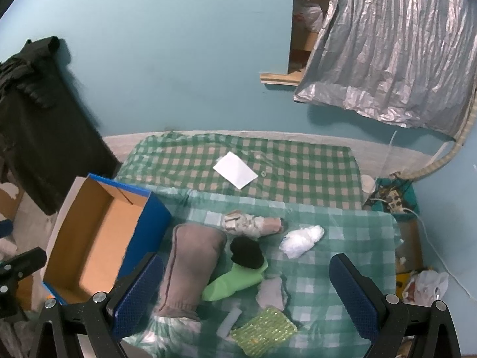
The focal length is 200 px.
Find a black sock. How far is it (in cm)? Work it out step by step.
Pixel: (246, 253)
Edges: (230, 245), (264, 260)
Apparent size = sqrt((264 - 230)^2 + (260 - 245)^2) = 37 px
Real size: about 7.1 cm
Depth = focal length * real size / apparent size = 200 * 7.1 / 37 = 38.4 cm
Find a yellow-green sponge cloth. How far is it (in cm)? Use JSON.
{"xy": [264, 331], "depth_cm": 31.4}
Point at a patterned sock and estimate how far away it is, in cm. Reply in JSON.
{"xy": [248, 226], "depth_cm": 38.9}
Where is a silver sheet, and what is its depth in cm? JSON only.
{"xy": [392, 58], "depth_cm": 44.5}
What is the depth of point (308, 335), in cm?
31.8
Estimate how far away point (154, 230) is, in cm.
39.0
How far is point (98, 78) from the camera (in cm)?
65.6
